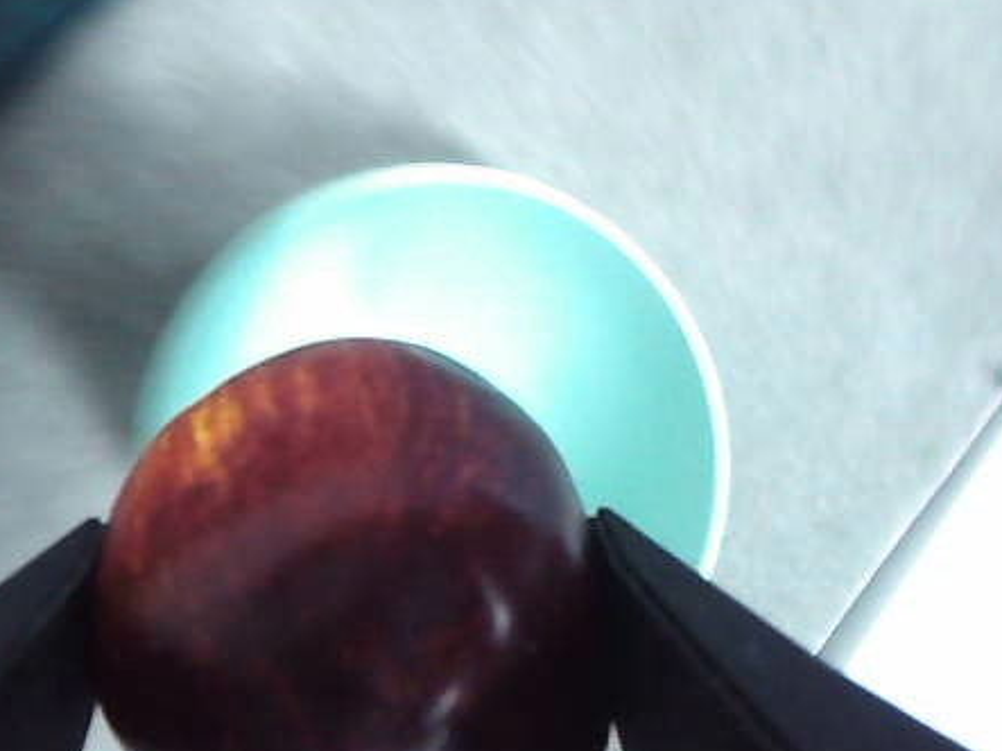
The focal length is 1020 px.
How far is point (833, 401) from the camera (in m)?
0.286
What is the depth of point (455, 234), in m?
0.260
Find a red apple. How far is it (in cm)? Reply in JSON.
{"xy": [349, 623], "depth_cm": 9.6}
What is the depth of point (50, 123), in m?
0.255
